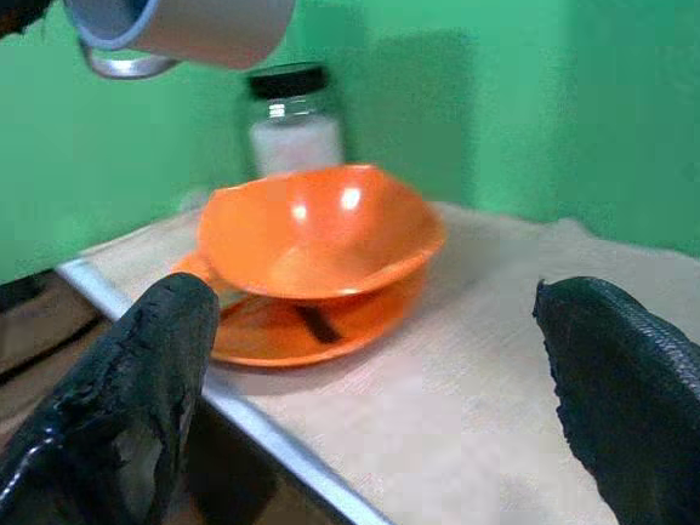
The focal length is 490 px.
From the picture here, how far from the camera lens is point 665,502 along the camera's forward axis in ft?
0.215

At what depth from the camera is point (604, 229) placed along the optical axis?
418 mm

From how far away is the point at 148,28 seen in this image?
21.0cm

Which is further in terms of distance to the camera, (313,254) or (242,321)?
(313,254)

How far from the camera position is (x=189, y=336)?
0.275 ft

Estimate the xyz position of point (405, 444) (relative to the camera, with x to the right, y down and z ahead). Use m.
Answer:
(0.030, 0.096, 0.264)

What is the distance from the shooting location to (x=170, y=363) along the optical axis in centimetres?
7.6

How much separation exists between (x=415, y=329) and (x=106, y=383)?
0.296 meters

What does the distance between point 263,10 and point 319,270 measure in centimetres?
21.3

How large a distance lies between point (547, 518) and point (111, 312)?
1.247ft

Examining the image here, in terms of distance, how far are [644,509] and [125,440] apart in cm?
7.1

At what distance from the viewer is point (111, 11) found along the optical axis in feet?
0.751

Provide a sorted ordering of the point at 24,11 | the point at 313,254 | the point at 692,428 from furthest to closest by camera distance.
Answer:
1. the point at 313,254
2. the point at 24,11
3. the point at 692,428

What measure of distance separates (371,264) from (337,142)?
23.3cm

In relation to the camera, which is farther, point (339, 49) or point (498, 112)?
point (339, 49)

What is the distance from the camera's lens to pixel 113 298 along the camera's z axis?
1.517ft

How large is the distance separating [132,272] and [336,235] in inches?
8.63

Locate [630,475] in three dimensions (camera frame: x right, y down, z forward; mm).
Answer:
(41, 31, 73)

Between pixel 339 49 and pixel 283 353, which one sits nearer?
pixel 283 353

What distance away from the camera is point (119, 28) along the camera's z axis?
22.8 centimetres

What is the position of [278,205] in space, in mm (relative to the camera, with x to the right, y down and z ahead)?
(-63, -50, 436)

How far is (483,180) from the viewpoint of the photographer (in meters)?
0.485

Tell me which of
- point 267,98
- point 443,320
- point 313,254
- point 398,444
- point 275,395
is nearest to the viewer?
point 398,444
